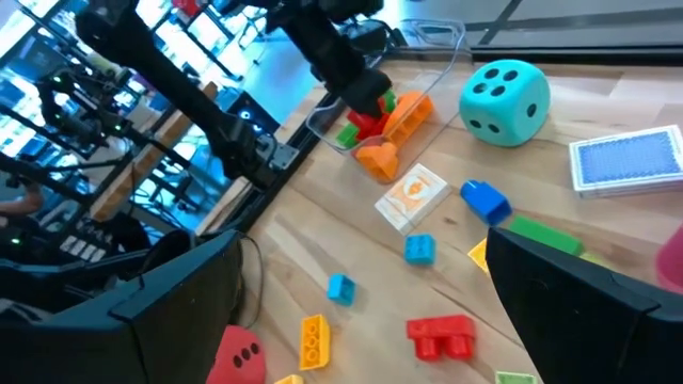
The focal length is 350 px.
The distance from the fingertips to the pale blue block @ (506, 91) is 14.7in.
